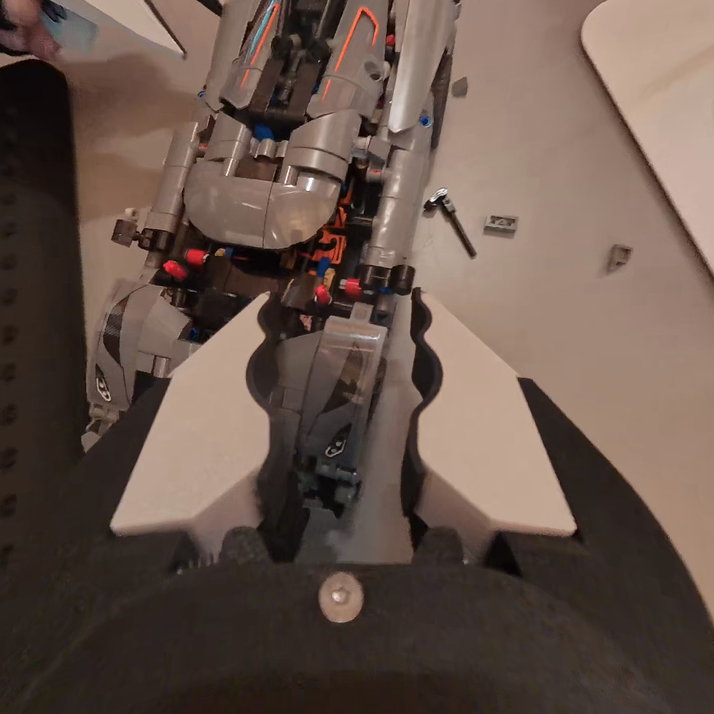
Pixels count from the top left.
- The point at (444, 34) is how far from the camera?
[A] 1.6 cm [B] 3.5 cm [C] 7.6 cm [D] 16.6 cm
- D
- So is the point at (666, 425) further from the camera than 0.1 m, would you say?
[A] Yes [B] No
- A
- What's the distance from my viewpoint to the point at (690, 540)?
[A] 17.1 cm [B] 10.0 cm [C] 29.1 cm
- A
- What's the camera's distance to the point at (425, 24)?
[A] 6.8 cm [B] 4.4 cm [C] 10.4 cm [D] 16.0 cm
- D
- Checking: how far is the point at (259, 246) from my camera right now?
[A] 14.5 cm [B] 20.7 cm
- A
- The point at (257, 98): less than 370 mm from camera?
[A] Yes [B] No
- A
